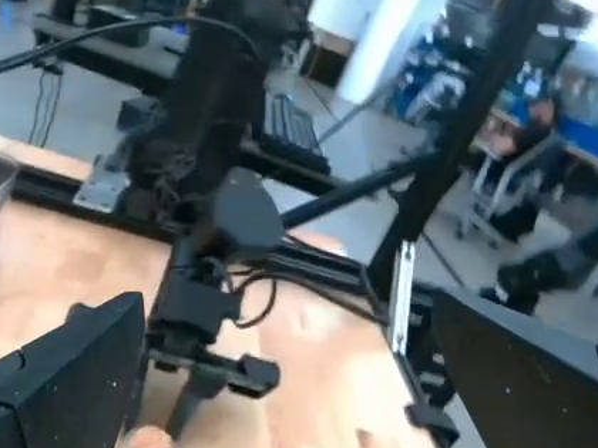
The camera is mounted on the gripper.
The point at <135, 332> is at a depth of 10 cm.
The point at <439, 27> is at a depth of 507 cm.
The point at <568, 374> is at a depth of 7 cm.
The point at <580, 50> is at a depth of 486 cm.
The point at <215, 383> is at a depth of 36 cm.
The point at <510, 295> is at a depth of 76 cm.
